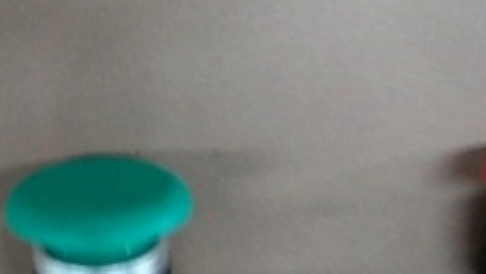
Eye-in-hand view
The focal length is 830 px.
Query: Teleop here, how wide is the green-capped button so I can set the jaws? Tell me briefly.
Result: Somewhere near 1.5 in.
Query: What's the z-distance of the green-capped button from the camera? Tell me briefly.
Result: Maybe 6.5 in.
